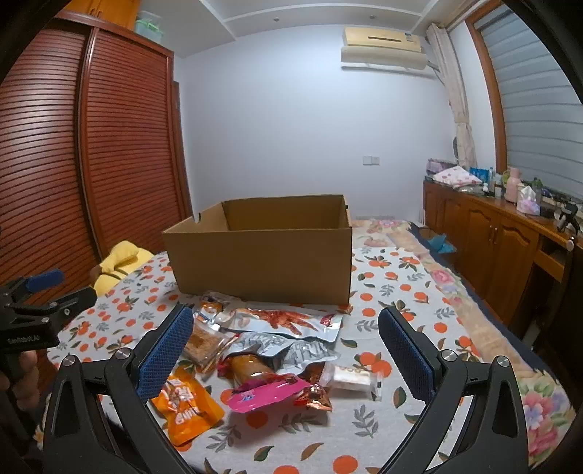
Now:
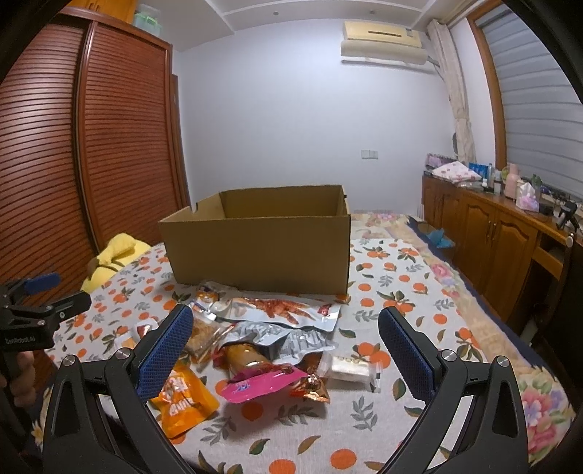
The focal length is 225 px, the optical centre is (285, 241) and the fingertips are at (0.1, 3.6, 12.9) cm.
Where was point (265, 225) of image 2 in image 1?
[269, 238]
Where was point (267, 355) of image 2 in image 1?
[271, 365]
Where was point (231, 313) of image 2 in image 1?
[235, 323]
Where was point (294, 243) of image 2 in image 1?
[297, 255]
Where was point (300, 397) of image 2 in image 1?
[303, 406]
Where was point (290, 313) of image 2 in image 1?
[293, 324]
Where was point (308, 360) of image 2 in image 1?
[311, 370]
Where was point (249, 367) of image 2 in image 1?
[254, 377]
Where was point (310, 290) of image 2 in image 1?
[313, 300]
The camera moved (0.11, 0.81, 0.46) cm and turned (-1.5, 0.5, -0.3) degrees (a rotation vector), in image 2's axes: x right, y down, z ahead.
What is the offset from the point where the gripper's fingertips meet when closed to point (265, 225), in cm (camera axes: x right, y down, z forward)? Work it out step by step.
In image 1: (269, 238)
Lens distortion: small
Without the rotation = (269, 238) rotated by (1.5, -0.5, 0.3) degrees = (267, 232)
Disparity in y = 232 − 225 = 7 px, too small to triangulate
Depth ≈ 29.6 cm
Right of the camera = (x − centre x) × depth / focal length = (265 − 285) × 29.6 / 225 = -2.6 cm
Down from the camera = (y − centre y) × depth / focal length = (225 − 241) × 29.6 / 225 = -2.1 cm
Offset = (right, down, depth) − fingertips = (-2.6, -2.1, 29.6) − (0.1, 3.6, 12.9) = (-2.7, -5.7, 16.7) cm
Would the fingertips close on that exact spot? no
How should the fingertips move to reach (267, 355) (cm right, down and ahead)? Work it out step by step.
In image 1: (271, 365)
Lens distortion: too large to triangulate
Depth ≈ 20.6 cm
Right of the camera ≈ -1.9 cm
Down from the camera ≈ 11.5 cm
Offset = (right, down, depth) − fingertips = (-1.9, 11.5, 20.6) − (0.1, 3.6, 12.9) = (-2.0, 7.9, 7.7) cm
Would the fingertips close on that exact spot? no
